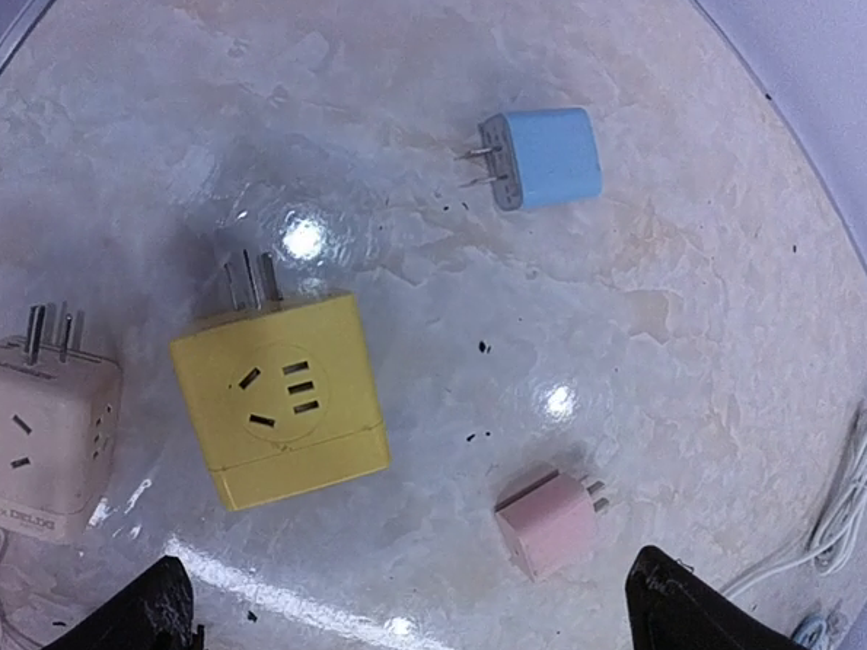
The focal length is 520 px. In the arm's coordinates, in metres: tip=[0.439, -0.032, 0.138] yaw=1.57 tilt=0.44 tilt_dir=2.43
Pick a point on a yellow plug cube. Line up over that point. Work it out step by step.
Yellow plug cube: at (276, 382)
Spot straight below the gripper: (343, 466)
Offset right in the picture ≈ -0.019 m
Offset up in the picture ≈ 0.029 m
Picture right, in the arm's axes = (cos(yaw), sin(yaw)) = (cos(1.57), sin(1.57)) = (0.001, 1.000)
Picture up, in the arm's axes = (-sin(yaw), cos(yaw)) = (-1.000, 0.001)
Move = offset right * picture right + offset up * picture up = -0.019 * (0.001, 1.000) + 0.029 * (-1.000, 0.001) = (-0.029, -0.019) m
Goal = tip + move = (0.439, -0.032) + (-0.029, -0.019) = (0.410, -0.051) m
Distance to move = sqrt((-0.029)^2 + (-0.019)^2) = 0.035 m
Lined up to begin with (within 0.02 m)? 0.035 >= 0.02, so no
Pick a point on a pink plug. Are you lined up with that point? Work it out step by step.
Pink plug: at (548, 526)
Spot straight below the gripper: (343, 466)
Offset right in the picture ≈ 0.100 m
Offset up in the picture ≈ -0.060 m
Picture right, in the arm's axes = (cos(yaw), sin(yaw)) = (cos(1.57), sin(1.57)) = (0.001, 1.000)
Picture up, in the arm's axes = (-sin(yaw), cos(yaw)) = (-1.000, 0.001)
Move = offset right * picture right + offset up * picture up = 0.100 * (0.001, 1.000) + (-0.060) * (-1.000, 0.001) = (0.060, 0.100) m
Goal = tip + move = (0.439, -0.032) + (0.060, 0.100) = (0.499, 0.068) m
Distance to move = sqrt(0.060^2 + 0.100^2) = 0.117 m
Lined up (within 0.02 m)? 0.117 >= 0.02, so no
